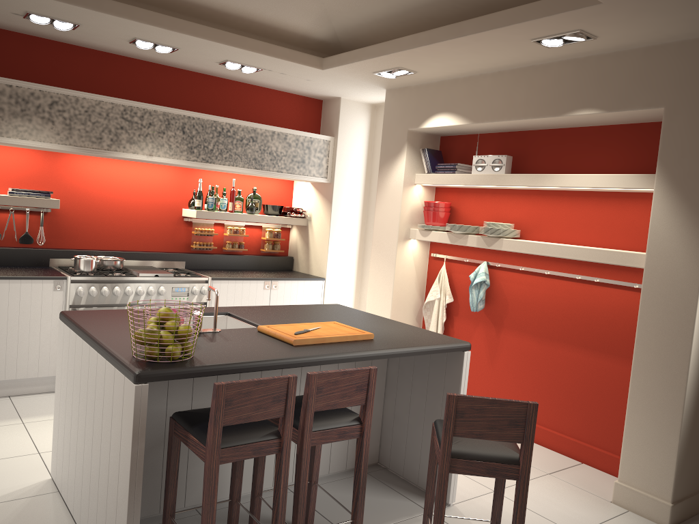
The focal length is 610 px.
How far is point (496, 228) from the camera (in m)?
5.161
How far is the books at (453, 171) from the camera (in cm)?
560.1
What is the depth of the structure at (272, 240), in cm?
712.8
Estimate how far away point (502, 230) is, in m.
5.146
